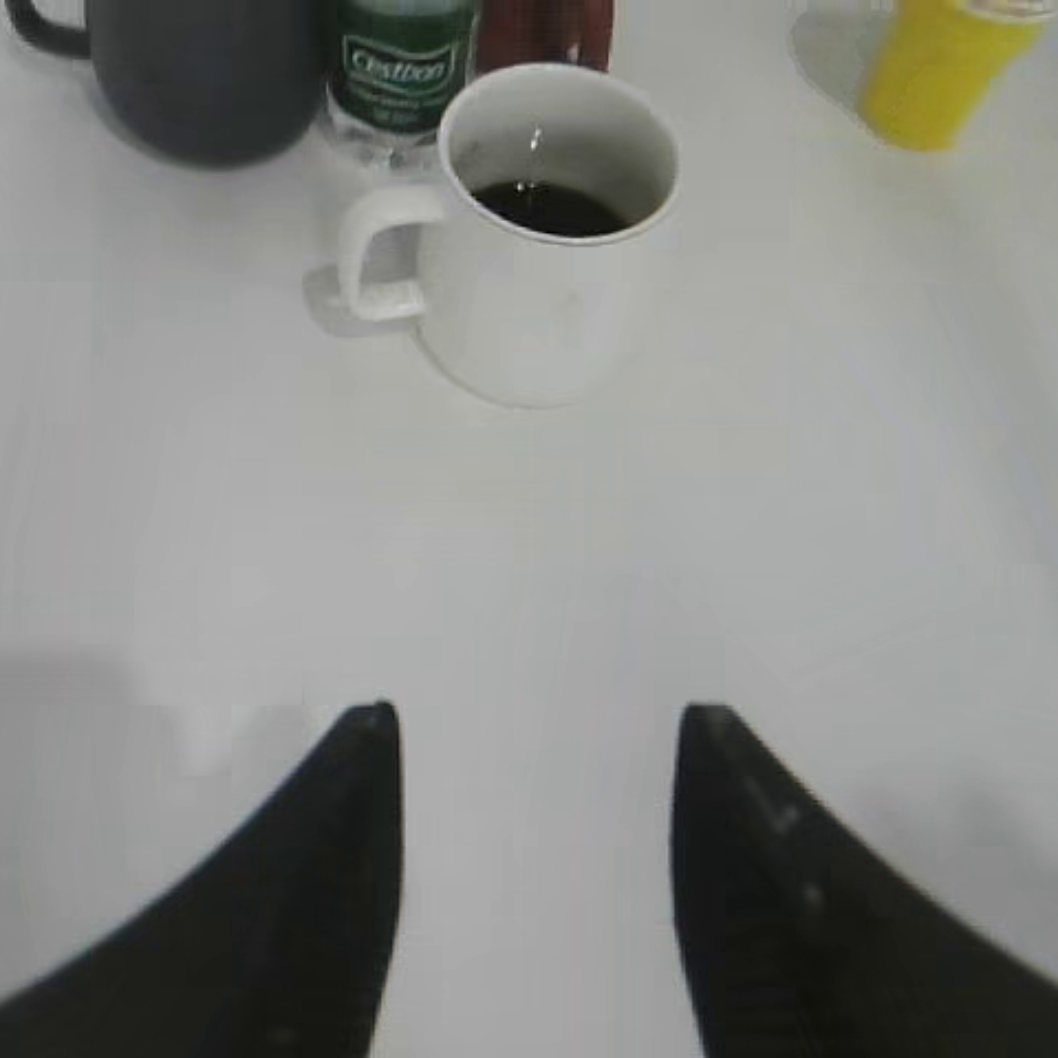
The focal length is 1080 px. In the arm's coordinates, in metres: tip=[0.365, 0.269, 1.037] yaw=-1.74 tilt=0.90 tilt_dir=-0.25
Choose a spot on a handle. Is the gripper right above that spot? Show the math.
Handle: at (393, 208)
Going straight down, the gripper lands at: (446, 1005)
Gap right in the picture ≈ -0.030 m
Gap up in the picture ≈ 0.223 m
Picture right, in the arm's axes = (cos(yaw), sin(yaw)) = (cos(-1.74), sin(-1.74)) = (-0.168, -0.986)
Picture up, in the arm's axes = (-sin(yaw), cos(yaw)) = (0.986, -0.168)
Move = gap right * picture right + gap up * picture up = -0.030 * (-0.168, -0.986) + 0.223 * (0.986, -0.168) = (0.225, -0.008) m
Target = tip + move = (0.365, 0.269) + (0.225, -0.008) = (0.590, 0.261) m
Length of the move = sqrt(0.225^2 + (-0.008)^2) = 0.225 m
Lined up (within 0.02 m)? 0.225 >= 0.02, so no
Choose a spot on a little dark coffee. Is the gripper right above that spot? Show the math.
Little dark coffee: at (541, 208)
Going straight down, the gripper lands at: (446, 1005)
Gap right in the picture ≈ 0.024 m
Gap up in the picture ≈ 0.271 m
Picture right, in the arm's axes = (cos(yaw), sin(yaw)) = (cos(-1.74), sin(-1.74)) = (-0.168, -0.986)
Picture up, in the arm's axes = (-sin(yaw), cos(yaw)) = (0.986, -0.168)
Move = gap right * picture right + gap up * picture up = 0.024 * (-0.168, -0.986) + 0.271 * (0.986, -0.168) = (0.263, -0.069) m
Target = tip + move = (0.365, 0.269) + (0.263, -0.069) = (0.628, 0.200) m
Length of the move = sqrt(0.263^2 + (-0.069)^2) = 0.272 m
Lined up (within 0.02 m)? 0.272 >= 0.02, so no
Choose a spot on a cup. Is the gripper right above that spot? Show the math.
Cup: at (521, 298)
Going straight down, the gripper lands at: (446, 1005)
Gap right in the picture ≈ 0.013 m
Gap up in the picture ≈ 0.202 m
Picture right, in the arm's axes = (cos(yaw), sin(yaw)) = (cos(-1.74), sin(-1.74)) = (-0.168, -0.986)
Picture up, in the arm's axes = (-sin(yaw), cos(yaw)) = (0.986, -0.168)
Move = gap right * picture right + gap up * picture up = 0.013 * (-0.168, -0.986) + 0.202 * (0.986, -0.168) = (0.197, -0.047) m
Target = tip + move = (0.365, 0.269) + (0.197, -0.047) = (0.562, 0.222) m
Length of the move = sqrt(0.197^2 + (-0.047)^2) = 0.203 m
Lined up (within 0.02 m)? 0.203 >= 0.02, so no
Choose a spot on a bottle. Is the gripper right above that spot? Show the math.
Bottle: at (404, 54)
Going straight down, the gripper lands at: (446, 1005)
Gap right in the picture ≈ -0.031 m
Gap up in the picture ≈ 0.309 m
Picture right, in the arm's axes = (cos(yaw), sin(yaw)) = (cos(-1.74), sin(-1.74)) = (-0.168, -0.986)
Picture up, in the arm's axes = (-sin(yaw), cos(yaw)) = (0.986, -0.168)
Move = gap right * picture right + gap up * picture up = -0.031 * (-0.168, -0.986) + 0.309 * (0.986, -0.168) = (0.310, -0.021) m
Target = tip + move = (0.365, 0.269) + (0.310, -0.021) = (0.675, 0.248) m
Length of the move = sqrt(0.310^2 + (-0.021)^2) = 0.311 m
Lined up (within 0.02 m)? 0.311 >= 0.02, so no
